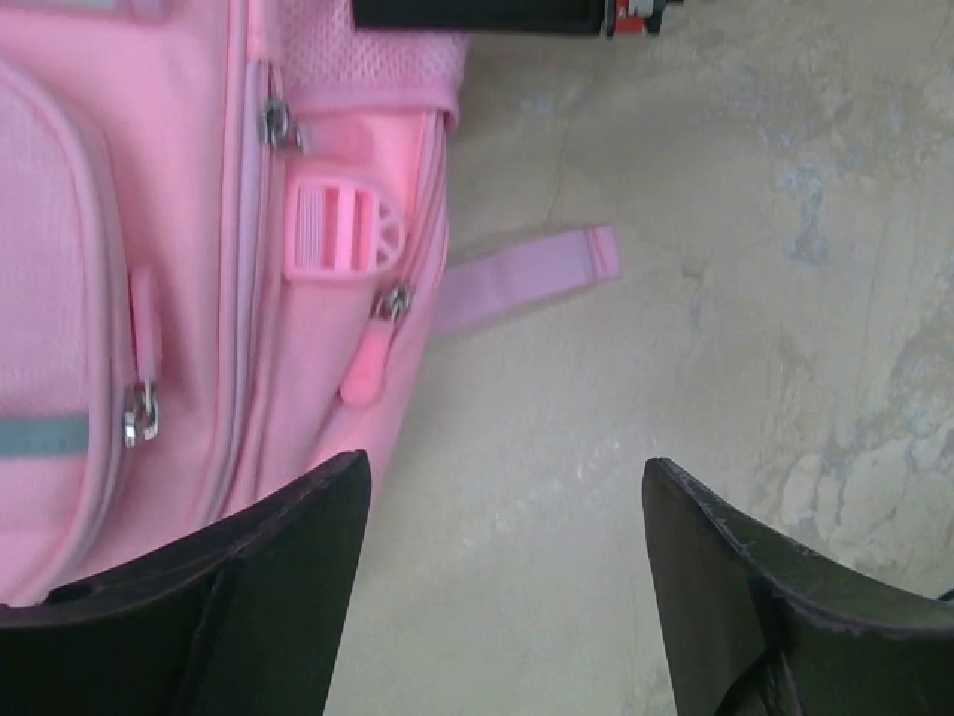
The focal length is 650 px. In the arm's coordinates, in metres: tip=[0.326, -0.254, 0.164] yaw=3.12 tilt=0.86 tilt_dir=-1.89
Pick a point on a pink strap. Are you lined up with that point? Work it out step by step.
Pink strap: pixel (558, 264)
Spot straight below the gripper: (410, 406)
Gap right in the picture ≈ 0.071 m
Gap up in the picture ≈ 0.067 m
Picture right, in the arm's axes = (cos(yaw), sin(yaw)) = (cos(3.12), sin(3.12)) = (-1.000, 0.022)
Picture up, in the arm's axes = (-sin(yaw), cos(yaw)) = (-0.022, -1.000)
Move = gap right × picture right + gap up × picture up = 0.071 × (-1.000, 0.022) + 0.067 × (-0.022, -1.000) = (-0.072, -0.065) m
Target = tip + move = (0.326, -0.254) + (-0.072, -0.065) = (0.254, -0.319) m
Distance to move = √((-0.072)² + (-0.065)²) = 0.097 m
Lined up (within 0.02 m)? 0.097 ≥ 0.02, so no
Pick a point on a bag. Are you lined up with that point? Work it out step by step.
Bag: pixel (172, 155)
Spot straight below the gripper: (410, 406)
Gap right in the picture ≈ -0.076 m
Gap up in the picture ≈ 0.075 m
Picture right, in the arm's axes = (cos(yaw), sin(yaw)) = (cos(3.12), sin(3.12)) = (-1.000, 0.022)
Picture up, in the arm's axes = (-sin(yaw), cos(yaw)) = (-0.022, -1.000)
Move = gap right × picture right + gap up × picture up = -0.076 × (-1.000, 0.022) + 0.075 × (-0.022, -1.000) = (0.074, -0.077) m
Target = tip + move = (0.326, -0.254) + (0.074, -0.077) = (0.400, -0.331) m
Distance to move = √(0.074² + (-0.077)²) = 0.107 m
Lined up (within 0.02 m)? 0.107 ≥ 0.02, so no
